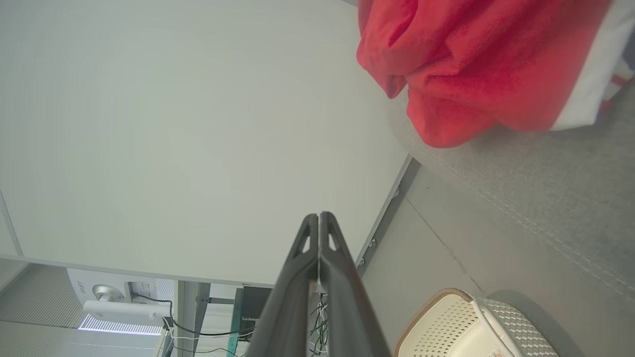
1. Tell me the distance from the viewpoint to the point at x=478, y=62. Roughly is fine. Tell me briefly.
Maybe 136 millimeters.
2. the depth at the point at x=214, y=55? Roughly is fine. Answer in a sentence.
The camera is 581 millimeters from the point at x=214, y=55.
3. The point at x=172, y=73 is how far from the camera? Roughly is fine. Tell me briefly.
583 millimeters, roughly.
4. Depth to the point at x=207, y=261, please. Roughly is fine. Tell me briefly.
885 millimeters from the camera.
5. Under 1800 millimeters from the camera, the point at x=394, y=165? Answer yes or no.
Yes.
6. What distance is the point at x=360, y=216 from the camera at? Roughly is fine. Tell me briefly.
891 millimeters from the camera.
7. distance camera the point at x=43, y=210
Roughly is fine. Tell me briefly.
About 688 millimeters.
